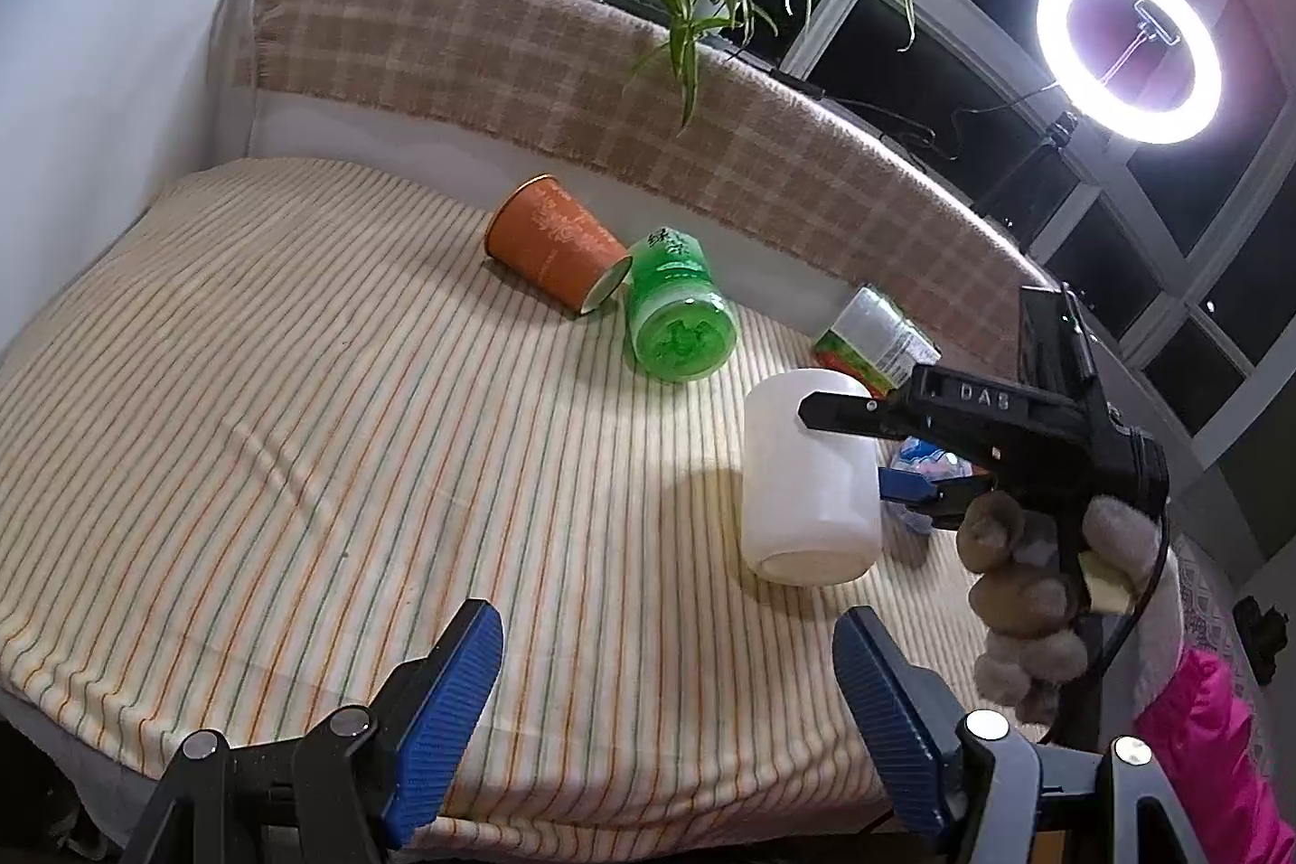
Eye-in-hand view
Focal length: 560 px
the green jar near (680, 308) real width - 0.06m
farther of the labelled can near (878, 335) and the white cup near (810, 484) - the labelled can
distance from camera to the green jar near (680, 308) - 0.32m
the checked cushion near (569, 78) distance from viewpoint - 0.35m
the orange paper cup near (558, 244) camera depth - 0.33m
